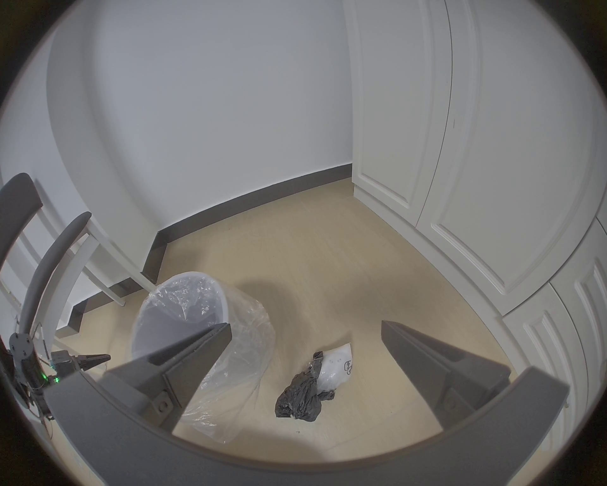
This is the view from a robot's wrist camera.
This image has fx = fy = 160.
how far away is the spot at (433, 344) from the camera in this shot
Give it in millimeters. 54 mm from the camera.
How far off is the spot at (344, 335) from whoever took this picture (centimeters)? 39.3 cm, roughly.
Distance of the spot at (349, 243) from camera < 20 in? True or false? false
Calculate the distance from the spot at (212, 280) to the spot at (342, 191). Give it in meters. Straight line: 0.809 m.
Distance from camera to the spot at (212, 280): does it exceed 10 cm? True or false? true
